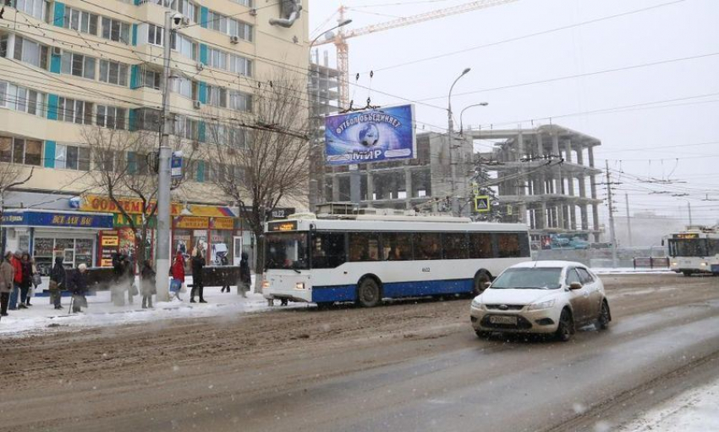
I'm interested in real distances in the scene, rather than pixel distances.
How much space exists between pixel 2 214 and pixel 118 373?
18.6 meters

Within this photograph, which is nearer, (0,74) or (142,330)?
(142,330)

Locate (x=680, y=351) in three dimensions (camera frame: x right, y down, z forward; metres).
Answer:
(5.33, 2.24, 9.15)

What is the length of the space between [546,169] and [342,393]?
65330 millimetres

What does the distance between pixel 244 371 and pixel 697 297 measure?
17.0 meters

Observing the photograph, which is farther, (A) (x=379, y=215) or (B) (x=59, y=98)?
(B) (x=59, y=98)

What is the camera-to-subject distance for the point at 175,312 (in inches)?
671

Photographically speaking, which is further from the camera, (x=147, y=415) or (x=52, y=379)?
(x=52, y=379)

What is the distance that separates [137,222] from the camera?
32.8 meters

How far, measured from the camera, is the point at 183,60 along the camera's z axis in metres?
35.2

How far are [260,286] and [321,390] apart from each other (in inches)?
653

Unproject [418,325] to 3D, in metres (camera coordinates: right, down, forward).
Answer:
(1.38, 2.58, 12.97)

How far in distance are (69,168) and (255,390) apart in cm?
2862

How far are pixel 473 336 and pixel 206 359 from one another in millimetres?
5139

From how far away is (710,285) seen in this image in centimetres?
2503

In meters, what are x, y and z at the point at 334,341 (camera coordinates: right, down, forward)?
(-0.49, 2.45, 10.76)

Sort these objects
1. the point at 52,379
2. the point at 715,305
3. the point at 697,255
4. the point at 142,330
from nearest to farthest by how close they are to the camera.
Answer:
the point at 52,379 → the point at 142,330 → the point at 715,305 → the point at 697,255

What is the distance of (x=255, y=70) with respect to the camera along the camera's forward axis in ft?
133

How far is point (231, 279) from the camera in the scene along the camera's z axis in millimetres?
23656

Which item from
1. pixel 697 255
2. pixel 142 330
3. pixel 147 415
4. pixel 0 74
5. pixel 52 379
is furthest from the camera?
pixel 697 255

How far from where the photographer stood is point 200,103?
35469mm

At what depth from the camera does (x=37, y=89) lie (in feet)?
98.1

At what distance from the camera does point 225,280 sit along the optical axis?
76.7ft
